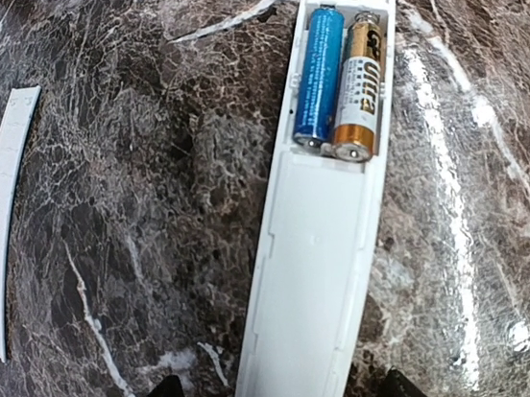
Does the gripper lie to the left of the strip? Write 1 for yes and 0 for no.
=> 0
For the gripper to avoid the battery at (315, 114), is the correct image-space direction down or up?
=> down
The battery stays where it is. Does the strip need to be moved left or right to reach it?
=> right
